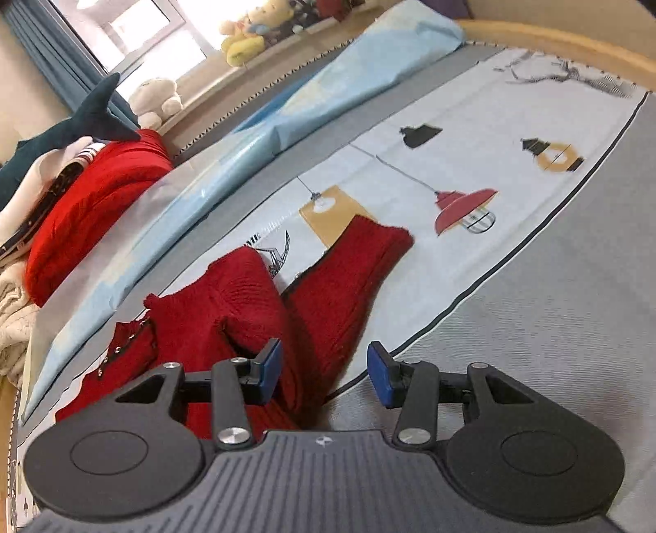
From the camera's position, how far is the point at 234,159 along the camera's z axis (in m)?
0.584

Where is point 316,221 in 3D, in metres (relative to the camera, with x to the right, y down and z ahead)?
(-0.012, -0.071, 0.386)

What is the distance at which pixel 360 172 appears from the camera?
407 millimetres

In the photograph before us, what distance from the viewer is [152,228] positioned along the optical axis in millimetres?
637

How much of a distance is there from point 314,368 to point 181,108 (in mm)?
1218

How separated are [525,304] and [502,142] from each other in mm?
228

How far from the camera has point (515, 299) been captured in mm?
212

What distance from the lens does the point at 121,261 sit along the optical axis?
0.648 metres

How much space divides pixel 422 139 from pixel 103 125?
2.892 ft

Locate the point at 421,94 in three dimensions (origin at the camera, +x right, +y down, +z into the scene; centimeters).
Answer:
(17.4, -33.3, 47.4)

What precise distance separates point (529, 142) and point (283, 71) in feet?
3.556

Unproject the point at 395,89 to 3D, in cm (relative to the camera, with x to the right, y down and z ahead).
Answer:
(14.2, -38.2, 53.2)

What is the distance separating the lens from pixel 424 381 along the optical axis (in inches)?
3.31

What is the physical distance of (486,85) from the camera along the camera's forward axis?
16.02 inches

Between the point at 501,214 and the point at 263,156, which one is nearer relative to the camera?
the point at 501,214

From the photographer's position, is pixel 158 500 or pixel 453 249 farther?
pixel 453 249

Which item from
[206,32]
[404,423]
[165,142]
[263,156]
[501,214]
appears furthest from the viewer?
[206,32]

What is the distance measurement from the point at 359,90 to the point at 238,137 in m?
0.312

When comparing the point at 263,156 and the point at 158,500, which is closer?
the point at 158,500

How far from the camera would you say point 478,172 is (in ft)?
1.007

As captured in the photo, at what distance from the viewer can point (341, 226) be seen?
359mm

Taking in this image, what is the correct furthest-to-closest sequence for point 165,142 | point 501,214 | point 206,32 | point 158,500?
point 206,32, point 165,142, point 501,214, point 158,500

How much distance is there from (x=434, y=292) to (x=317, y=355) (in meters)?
0.112
